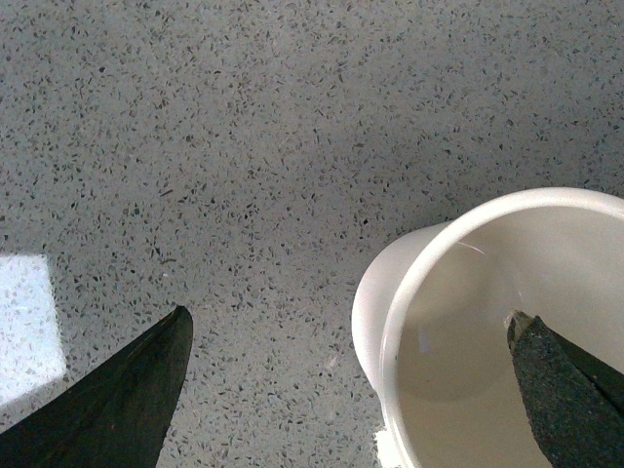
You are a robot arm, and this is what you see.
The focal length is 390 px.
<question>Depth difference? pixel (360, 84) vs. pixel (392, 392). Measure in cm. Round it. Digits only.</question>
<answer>9</answer>
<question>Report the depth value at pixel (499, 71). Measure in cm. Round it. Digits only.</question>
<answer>19</answer>
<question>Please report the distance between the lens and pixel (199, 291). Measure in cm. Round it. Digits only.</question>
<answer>17</answer>
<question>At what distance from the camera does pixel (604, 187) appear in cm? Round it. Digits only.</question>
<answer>19</answer>
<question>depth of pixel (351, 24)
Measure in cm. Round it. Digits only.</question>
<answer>19</answer>
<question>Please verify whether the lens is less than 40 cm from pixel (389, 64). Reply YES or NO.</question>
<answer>YES</answer>
